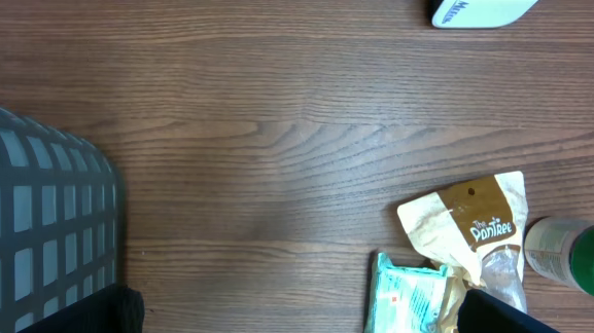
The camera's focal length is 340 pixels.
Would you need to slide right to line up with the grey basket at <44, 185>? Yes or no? no
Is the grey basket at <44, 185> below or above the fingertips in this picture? In the picture, the grey basket at <44, 185> is above the fingertips.
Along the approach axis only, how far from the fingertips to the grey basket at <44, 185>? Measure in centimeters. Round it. Estimated 11 cm.
